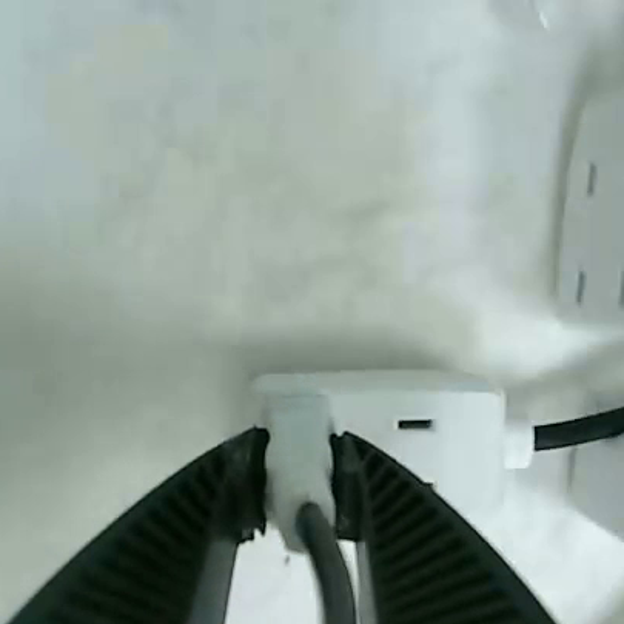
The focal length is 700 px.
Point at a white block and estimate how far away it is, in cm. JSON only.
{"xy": [416, 433], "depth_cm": 15.7}
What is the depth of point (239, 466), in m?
0.123
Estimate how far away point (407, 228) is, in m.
0.152
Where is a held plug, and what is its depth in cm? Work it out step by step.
Position in the image: (293, 418)
Edges: (266, 472), (331, 469)
Size in the image = sqrt((331 - 266)^2 + (472 - 469)^2) = 65 px
Actual size ≈ 1.2 cm
Distance from the camera = focal length * actual size / size in the image = 700 * 1.2 / 65 = 12.9 cm
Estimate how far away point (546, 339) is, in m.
0.164
